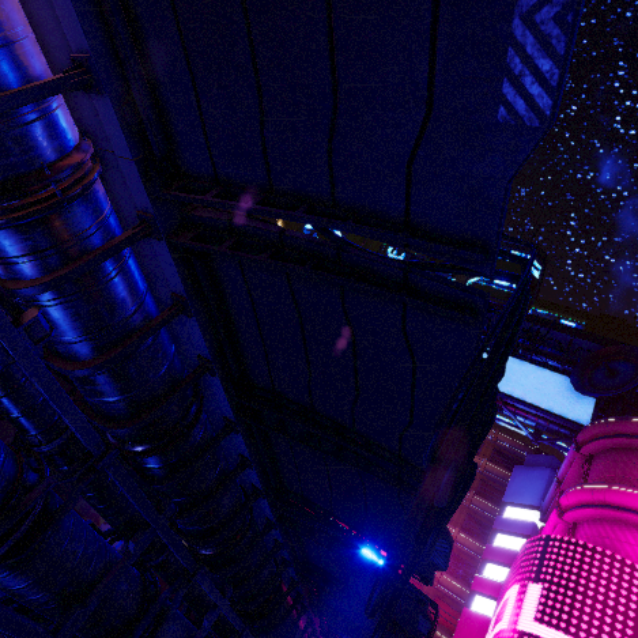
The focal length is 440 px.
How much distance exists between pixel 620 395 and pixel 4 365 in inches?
1351

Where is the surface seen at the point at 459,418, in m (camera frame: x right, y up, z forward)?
(0.99, -0.69, 3.23)

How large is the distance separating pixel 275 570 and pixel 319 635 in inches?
345

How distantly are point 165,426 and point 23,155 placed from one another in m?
5.09

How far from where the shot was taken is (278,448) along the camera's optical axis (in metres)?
10.1

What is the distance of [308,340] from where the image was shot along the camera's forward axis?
21.8ft

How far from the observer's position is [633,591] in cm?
1959

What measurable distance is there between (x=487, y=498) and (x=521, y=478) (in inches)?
600

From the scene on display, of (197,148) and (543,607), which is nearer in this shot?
(197,148)

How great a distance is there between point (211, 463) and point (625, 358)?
31209 mm

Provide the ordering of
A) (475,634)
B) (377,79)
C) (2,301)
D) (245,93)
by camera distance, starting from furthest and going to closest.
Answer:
(475,634) → (2,301) → (245,93) → (377,79)

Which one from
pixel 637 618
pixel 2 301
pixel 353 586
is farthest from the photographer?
pixel 637 618

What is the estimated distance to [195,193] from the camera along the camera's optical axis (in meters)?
5.66

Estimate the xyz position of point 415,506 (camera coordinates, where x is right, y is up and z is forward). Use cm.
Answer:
(63, -122, 301)

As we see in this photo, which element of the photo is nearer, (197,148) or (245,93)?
(245,93)

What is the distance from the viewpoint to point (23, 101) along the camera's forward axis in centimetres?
410

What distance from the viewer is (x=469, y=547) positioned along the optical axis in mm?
48917

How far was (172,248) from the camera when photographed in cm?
616

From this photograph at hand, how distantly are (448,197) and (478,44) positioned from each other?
1211 millimetres

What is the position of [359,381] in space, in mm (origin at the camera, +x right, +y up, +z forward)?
(585, -896, 6564)

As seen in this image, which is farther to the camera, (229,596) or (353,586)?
(353,586)

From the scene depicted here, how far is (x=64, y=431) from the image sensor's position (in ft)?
22.9

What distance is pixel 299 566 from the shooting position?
1505cm
